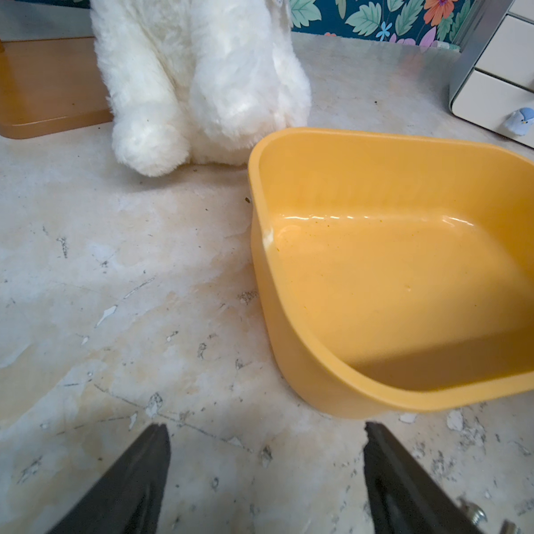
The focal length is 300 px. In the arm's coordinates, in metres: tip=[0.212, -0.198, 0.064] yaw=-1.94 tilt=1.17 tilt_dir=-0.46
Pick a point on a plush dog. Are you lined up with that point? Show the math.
Plush dog: at (203, 74)
Where the gripper would land, going straight down: (247, 466)
Offset right in the picture: about -0.042 m
Offset up in the picture: about 0.140 m
Picture right, in the arm's axes = (cos(yaw), sin(yaw)) = (cos(-1.94), sin(-1.94)) = (-0.361, -0.933)
Picture up, in the arm's axes = (-sin(yaw), cos(yaw)) = (0.933, -0.361)
Move = offset right * picture right + offset up * picture up = -0.042 * (-0.361, -0.933) + 0.140 * (0.933, -0.361) = (0.146, -0.011) m
Target = tip + move = (0.212, -0.198) + (0.146, -0.011) = (0.358, -0.209) m
Distance to move = sqrt(0.146^2 + (-0.011)^2) = 0.146 m
Lined up (within 0.02 m)? 0.146 >= 0.02, so no
